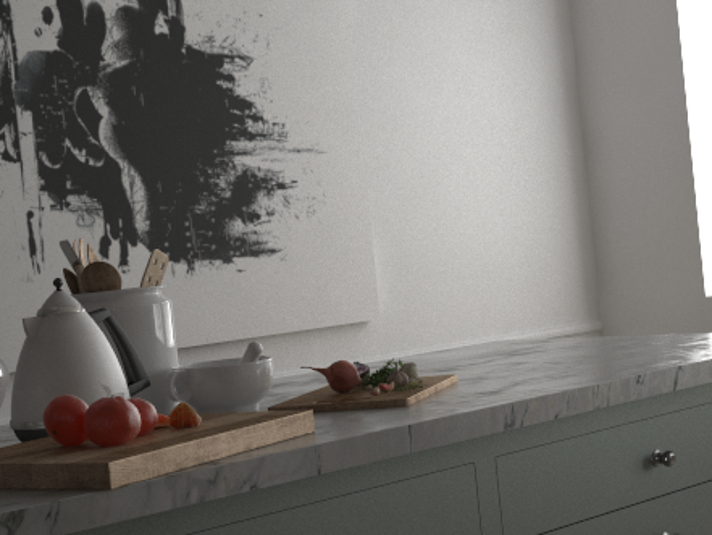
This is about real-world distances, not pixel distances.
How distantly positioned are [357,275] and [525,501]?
2329 millimetres

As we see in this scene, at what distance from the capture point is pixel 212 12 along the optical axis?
4103 millimetres

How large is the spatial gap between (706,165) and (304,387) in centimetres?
285

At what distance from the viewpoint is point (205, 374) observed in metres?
2.16

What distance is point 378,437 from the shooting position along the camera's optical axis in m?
1.81

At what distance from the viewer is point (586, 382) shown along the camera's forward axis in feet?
7.07

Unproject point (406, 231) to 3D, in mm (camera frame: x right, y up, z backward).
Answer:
(161, 114, -4641)

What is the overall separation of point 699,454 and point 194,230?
1.92 m

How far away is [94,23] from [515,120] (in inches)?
69.3

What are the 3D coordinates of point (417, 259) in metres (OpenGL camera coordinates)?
(0.20, 0.03, -4.67)

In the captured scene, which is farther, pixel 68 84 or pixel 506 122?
pixel 506 122

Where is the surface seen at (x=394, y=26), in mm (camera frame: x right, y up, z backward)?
(125, 781, -4668)

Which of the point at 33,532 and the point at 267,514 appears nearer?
the point at 33,532

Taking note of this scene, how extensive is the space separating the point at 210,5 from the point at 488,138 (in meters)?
1.25

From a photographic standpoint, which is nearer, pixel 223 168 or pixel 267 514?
pixel 267 514

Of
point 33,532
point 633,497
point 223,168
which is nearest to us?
point 33,532

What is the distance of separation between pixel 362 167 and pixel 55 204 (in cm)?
111

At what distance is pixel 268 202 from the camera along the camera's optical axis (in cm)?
420

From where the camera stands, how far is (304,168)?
4.30 meters

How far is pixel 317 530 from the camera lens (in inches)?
72.9

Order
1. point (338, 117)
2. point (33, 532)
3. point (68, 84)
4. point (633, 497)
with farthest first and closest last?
point (338, 117) → point (68, 84) → point (633, 497) → point (33, 532)

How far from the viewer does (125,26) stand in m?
3.90

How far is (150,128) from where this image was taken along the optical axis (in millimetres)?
3931
